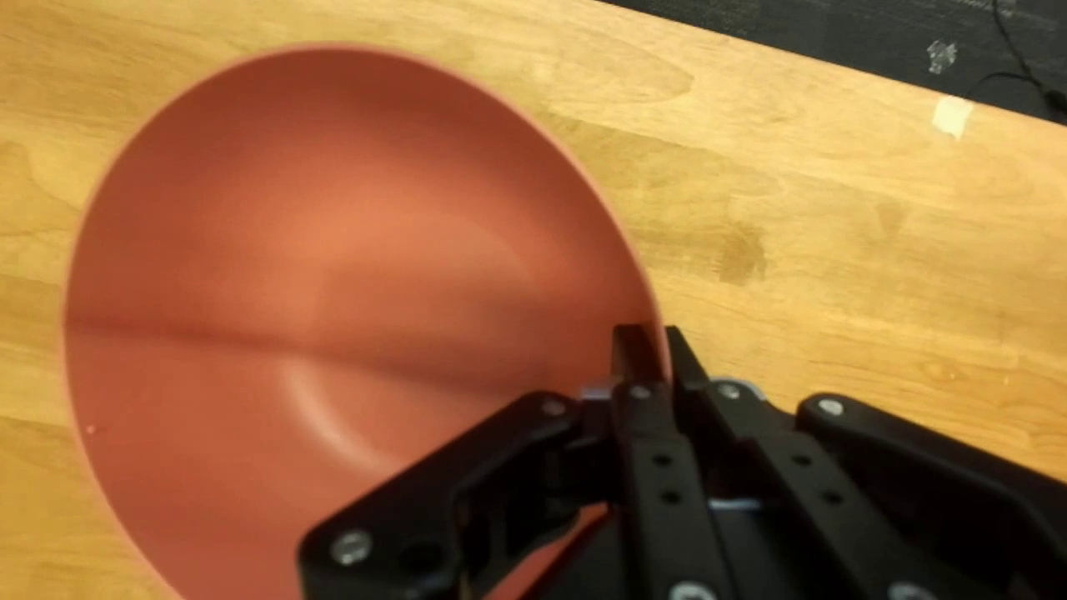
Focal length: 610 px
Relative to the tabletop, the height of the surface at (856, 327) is 0.0 inches.
